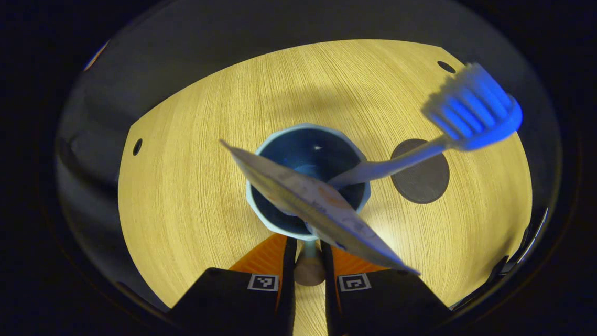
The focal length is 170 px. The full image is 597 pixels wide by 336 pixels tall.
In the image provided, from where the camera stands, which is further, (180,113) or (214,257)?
(180,113)

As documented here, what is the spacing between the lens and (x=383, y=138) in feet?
0.59

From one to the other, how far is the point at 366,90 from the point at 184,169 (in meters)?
0.30

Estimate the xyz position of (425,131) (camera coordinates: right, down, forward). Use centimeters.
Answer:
(17.0, -5.4, 17.2)

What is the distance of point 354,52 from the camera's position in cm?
23.9

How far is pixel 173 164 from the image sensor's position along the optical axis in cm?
22.4

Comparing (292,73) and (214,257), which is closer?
(214,257)

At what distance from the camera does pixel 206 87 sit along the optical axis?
26.9cm

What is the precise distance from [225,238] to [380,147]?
0.728 feet

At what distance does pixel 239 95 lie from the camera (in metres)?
0.24

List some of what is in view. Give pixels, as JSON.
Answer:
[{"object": "cup", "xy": [303, 145]}, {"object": "coaster", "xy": [423, 173]}]

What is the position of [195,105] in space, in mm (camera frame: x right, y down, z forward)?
(-199, -133, 256)

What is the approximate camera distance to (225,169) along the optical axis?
7.80 inches

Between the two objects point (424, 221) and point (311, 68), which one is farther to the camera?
point (311, 68)

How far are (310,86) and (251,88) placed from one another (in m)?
0.10

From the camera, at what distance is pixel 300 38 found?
250 millimetres

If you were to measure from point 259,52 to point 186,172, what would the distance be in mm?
305

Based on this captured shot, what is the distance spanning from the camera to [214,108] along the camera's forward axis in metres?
0.24
